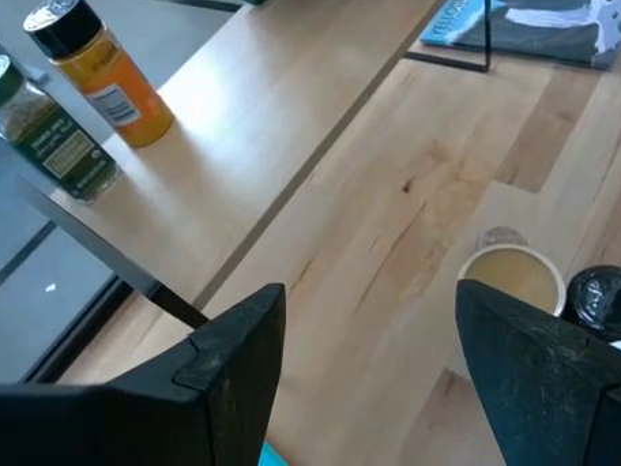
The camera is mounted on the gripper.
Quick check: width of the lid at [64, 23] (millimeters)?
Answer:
Approx. 43 millimeters.
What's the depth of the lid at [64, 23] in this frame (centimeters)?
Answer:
Approx. 29 centimeters.
